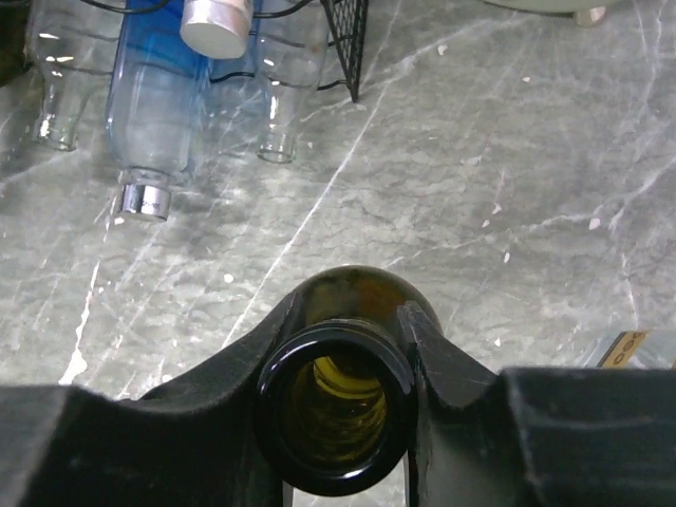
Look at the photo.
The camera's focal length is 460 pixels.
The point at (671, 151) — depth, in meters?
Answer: The point at (671, 151) sits about 0.349 meters away.
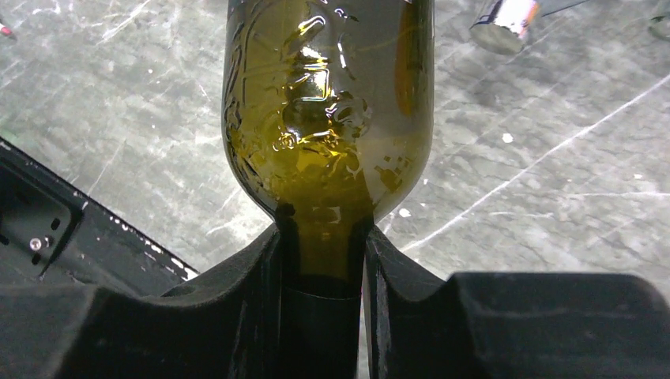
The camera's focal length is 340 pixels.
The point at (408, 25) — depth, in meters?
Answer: The point at (408, 25) sits about 0.106 meters away.
